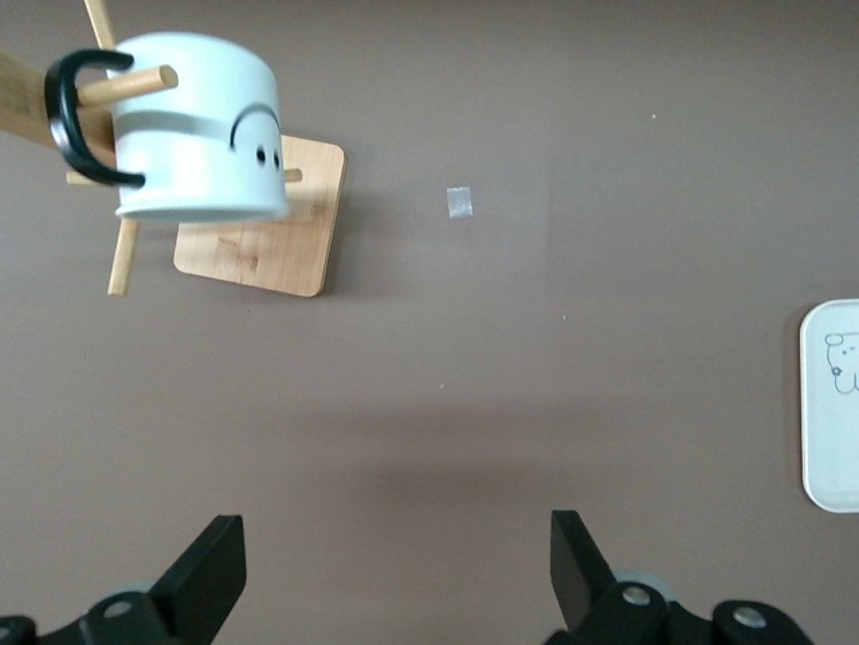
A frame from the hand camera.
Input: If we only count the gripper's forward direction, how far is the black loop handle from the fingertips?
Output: 84 mm
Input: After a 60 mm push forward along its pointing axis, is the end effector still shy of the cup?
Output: Yep
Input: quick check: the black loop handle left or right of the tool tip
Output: Left
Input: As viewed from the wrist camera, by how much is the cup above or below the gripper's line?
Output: Up: 149 mm
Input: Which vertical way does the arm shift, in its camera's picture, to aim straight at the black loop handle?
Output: Up
